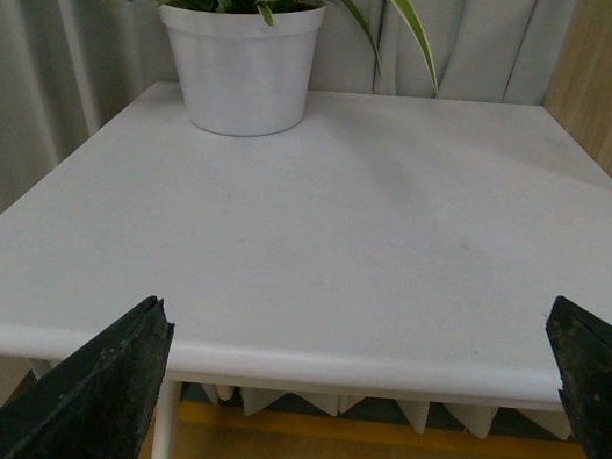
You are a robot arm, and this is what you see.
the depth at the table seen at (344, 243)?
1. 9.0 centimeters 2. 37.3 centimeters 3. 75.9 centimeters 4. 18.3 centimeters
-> 2
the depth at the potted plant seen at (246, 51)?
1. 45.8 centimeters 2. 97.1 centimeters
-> 1
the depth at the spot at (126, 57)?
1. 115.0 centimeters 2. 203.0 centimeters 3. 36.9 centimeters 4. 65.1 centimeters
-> 4
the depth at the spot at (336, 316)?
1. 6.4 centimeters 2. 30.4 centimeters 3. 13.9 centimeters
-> 2
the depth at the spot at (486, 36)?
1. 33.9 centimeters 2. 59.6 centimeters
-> 2
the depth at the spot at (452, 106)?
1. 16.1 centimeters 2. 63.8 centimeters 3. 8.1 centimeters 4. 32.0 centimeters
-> 2
